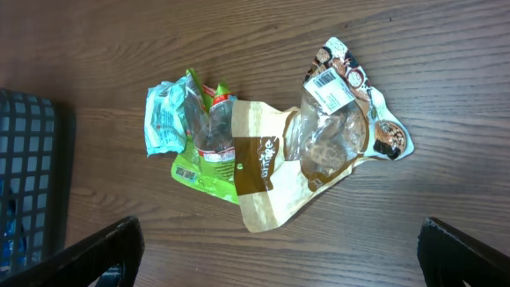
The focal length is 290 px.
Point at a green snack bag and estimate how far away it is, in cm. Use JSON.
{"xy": [204, 165], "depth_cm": 38.4}
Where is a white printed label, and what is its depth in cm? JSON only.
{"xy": [327, 87], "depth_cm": 31.5}
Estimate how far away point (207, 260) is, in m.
0.428
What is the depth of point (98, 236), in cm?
7.5
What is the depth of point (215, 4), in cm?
44.6
